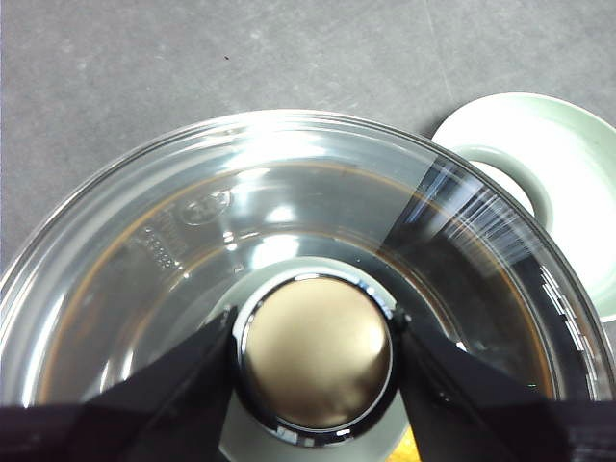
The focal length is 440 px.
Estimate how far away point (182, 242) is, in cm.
21.1
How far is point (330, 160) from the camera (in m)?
0.213
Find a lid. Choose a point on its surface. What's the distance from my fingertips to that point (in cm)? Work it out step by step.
Where the fingertips would meet: at (314, 319), depth ≈ 13.3 cm
Lid: at (229, 197), depth ≈ 21.3 cm
Forward = object depth - fingertip depth = 21.3 - 13.3 = 8.0 cm
Right of the fingertips ≈ -4.2 cm
Down from the fingertips ≈ -4.3 cm
Distance = sqrt(forward^2 + right^2 + down^2) = sqrt(8.0^2 + (-4.2)^2 + (-4.3)^2) = 10.0 cm
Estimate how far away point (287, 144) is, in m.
0.210
